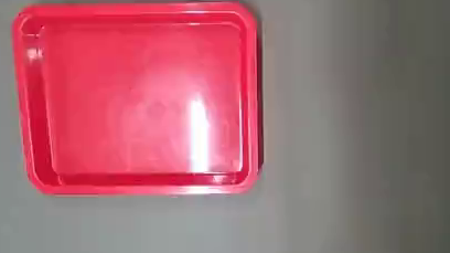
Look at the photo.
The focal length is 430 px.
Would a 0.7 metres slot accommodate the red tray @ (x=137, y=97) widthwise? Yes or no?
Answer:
yes
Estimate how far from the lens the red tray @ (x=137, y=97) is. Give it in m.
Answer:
Measured from the camera, the red tray @ (x=137, y=97) is 0.619 metres away.
